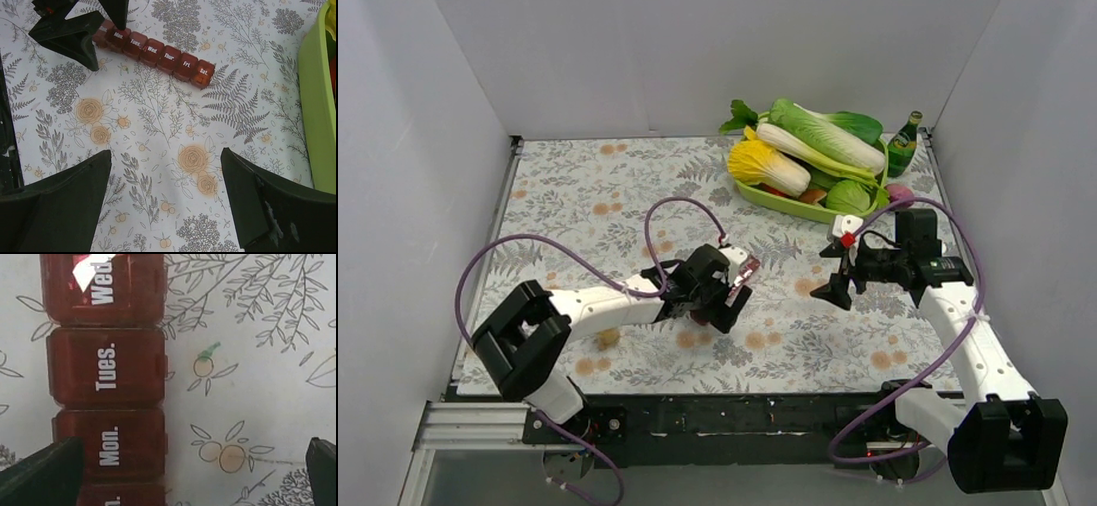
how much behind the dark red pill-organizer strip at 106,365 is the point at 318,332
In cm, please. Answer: about 2 cm
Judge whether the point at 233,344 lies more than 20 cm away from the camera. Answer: no
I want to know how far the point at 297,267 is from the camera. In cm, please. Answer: about 16 cm
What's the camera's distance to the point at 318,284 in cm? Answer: about 17 cm
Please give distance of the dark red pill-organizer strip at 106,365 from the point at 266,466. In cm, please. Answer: about 8 cm
